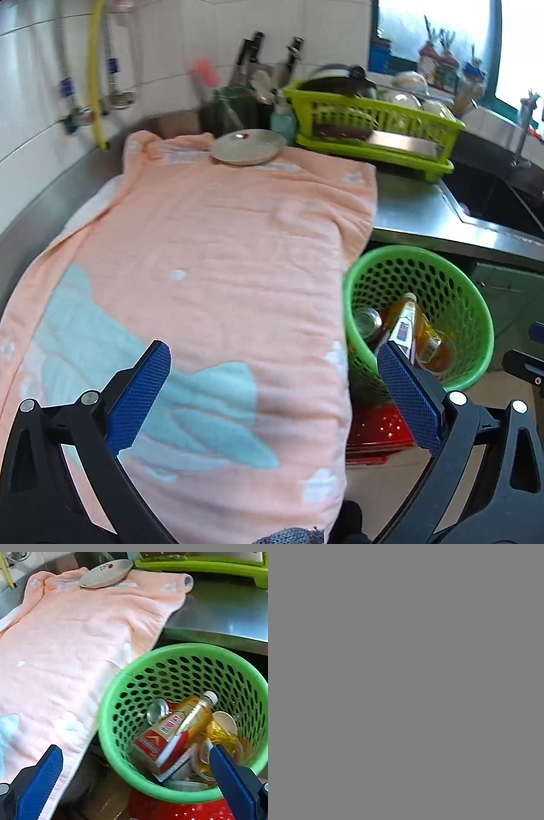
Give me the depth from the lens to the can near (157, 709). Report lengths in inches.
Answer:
15.3
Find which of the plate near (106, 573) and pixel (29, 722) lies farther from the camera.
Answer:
plate near (106, 573)
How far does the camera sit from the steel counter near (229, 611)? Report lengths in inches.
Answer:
14.2
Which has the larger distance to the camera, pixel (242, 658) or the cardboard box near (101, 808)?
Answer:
cardboard box near (101, 808)
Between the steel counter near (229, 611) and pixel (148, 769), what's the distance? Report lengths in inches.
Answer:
13.2
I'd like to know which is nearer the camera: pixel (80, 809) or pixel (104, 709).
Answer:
pixel (104, 709)
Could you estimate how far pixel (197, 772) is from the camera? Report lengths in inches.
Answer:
12.5
